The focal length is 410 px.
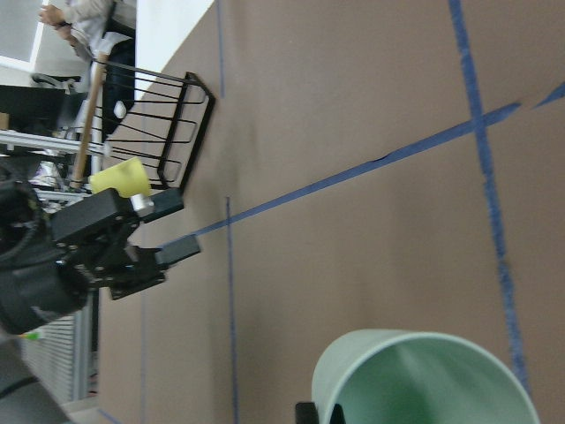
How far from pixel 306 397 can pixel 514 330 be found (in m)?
0.256

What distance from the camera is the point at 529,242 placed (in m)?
0.285

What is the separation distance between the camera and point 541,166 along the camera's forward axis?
0.282 m

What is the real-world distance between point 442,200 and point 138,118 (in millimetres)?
888

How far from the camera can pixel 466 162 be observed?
12.83 inches

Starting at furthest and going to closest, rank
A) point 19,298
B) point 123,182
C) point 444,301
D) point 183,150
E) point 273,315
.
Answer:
point 183,150, point 123,182, point 273,315, point 19,298, point 444,301

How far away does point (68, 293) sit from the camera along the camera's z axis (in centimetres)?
39.8

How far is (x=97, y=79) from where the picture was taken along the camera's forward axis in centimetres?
65.0

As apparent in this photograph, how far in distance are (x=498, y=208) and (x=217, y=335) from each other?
1.553 feet

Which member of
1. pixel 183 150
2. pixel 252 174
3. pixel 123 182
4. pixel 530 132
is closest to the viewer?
pixel 530 132

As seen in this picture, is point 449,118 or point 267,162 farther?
point 267,162

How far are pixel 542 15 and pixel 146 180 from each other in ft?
1.942

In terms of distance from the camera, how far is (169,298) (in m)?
0.803

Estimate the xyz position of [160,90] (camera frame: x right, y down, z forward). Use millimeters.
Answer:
(-278, -271, 919)

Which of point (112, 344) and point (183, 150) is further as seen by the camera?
point (112, 344)

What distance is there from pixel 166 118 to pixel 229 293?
1.412 feet

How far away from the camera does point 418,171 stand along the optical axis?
0.362m

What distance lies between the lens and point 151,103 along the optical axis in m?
0.963

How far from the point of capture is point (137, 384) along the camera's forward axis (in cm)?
92.5

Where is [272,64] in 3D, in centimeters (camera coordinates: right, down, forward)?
(-1.5, -20.0, 56.1)

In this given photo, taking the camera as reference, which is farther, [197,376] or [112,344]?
[112,344]

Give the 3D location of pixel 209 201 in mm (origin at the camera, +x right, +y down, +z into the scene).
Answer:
(-125, -15, 688)

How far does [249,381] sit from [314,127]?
1.154ft
